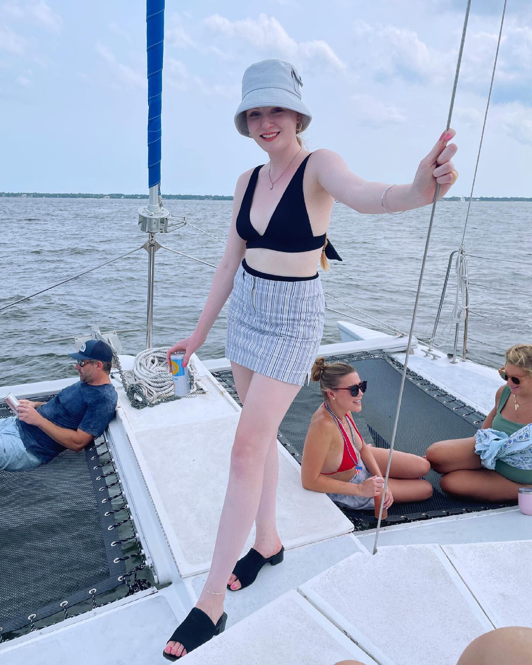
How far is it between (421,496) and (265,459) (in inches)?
48.5

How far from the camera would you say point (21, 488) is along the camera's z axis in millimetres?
2455

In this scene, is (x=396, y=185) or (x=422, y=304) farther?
(x=422, y=304)

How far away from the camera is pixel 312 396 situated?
3.49 m

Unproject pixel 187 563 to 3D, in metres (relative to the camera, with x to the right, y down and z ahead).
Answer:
(-0.28, 0.82, 1.82)

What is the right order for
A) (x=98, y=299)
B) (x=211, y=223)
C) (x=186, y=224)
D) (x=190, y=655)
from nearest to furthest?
(x=190, y=655) → (x=186, y=224) → (x=98, y=299) → (x=211, y=223)

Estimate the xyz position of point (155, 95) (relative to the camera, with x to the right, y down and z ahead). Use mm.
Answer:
(-622, -1337, 2879)

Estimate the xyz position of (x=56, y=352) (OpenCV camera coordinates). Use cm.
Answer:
(-308, 29, 751)

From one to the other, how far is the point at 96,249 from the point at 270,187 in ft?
57.6

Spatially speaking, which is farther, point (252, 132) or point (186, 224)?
point (186, 224)

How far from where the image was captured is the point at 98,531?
2129 mm

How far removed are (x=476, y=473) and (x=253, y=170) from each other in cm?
179

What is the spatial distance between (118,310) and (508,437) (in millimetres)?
8793

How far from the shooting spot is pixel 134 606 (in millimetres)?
1702

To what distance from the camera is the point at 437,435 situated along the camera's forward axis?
3.00 metres

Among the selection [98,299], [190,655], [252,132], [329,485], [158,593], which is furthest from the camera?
[98,299]

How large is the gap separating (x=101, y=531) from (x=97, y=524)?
6 centimetres

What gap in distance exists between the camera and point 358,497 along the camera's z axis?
90.7 inches

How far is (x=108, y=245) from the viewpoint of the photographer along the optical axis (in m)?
19.3

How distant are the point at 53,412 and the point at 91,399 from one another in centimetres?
21

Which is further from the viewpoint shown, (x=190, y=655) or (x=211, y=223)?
(x=211, y=223)

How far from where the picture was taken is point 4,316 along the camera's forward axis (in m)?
9.62

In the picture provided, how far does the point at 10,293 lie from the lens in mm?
10711
